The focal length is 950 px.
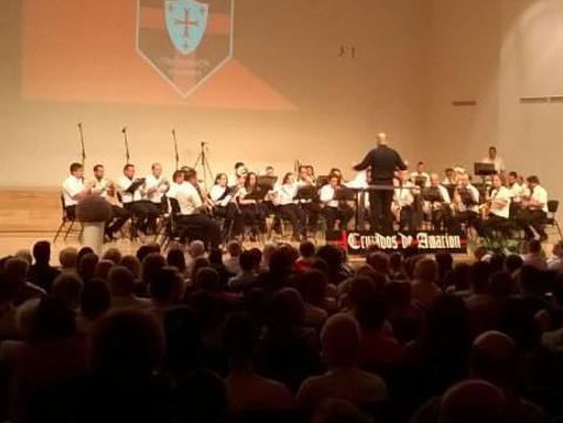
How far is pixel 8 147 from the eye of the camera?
17.4 meters

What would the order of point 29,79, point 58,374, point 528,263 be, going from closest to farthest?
point 58,374, point 528,263, point 29,79

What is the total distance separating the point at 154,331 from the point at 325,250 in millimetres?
4348

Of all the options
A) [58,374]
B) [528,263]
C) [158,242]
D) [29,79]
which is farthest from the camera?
[29,79]

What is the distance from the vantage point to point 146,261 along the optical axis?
6591mm

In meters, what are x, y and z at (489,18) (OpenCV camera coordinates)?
(4.21, -3.90, 19.00)

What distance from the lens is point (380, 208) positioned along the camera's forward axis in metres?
13.2

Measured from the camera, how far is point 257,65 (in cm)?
1935

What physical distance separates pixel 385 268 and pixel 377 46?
13573 mm

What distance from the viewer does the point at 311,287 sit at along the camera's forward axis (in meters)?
5.88

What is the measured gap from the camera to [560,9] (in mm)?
16971

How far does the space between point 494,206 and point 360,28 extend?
6987mm

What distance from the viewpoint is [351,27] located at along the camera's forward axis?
20.1 metres

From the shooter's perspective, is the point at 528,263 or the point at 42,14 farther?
the point at 42,14

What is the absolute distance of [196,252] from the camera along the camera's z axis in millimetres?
8672

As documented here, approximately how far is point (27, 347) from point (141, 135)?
1455cm

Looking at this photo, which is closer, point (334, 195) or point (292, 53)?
point (334, 195)

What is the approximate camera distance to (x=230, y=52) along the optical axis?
18999 mm

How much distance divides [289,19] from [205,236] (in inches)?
310

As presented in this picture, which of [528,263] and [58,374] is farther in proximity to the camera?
[528,263]

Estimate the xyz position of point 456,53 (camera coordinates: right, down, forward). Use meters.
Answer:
(3.70, -3.33, 19.89)

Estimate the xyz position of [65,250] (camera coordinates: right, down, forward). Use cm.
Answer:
(-173, 31, 771)

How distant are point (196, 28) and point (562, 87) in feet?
23.2
